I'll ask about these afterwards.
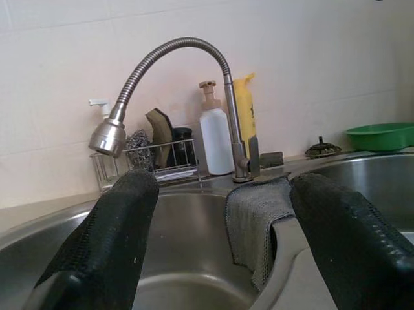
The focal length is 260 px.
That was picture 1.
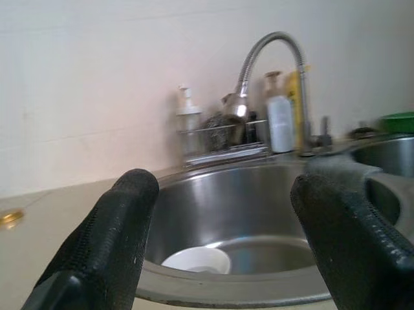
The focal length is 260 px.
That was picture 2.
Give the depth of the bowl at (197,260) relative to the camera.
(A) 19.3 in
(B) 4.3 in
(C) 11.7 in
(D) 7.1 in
A
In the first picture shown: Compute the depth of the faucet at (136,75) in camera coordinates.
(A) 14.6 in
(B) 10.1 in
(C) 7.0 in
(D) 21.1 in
A
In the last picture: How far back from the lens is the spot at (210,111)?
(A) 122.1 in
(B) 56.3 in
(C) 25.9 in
C
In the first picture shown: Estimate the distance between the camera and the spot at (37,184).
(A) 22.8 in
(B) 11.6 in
A
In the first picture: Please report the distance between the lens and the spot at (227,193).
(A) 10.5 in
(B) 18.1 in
B
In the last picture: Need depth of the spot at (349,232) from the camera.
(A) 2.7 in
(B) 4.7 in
A
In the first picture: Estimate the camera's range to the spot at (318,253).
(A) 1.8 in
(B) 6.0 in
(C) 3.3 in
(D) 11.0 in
C
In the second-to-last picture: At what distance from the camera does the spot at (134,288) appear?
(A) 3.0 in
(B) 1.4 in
A
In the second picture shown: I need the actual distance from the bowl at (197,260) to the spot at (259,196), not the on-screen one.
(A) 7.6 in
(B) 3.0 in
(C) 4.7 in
A
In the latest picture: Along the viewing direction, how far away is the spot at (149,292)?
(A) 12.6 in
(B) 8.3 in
B
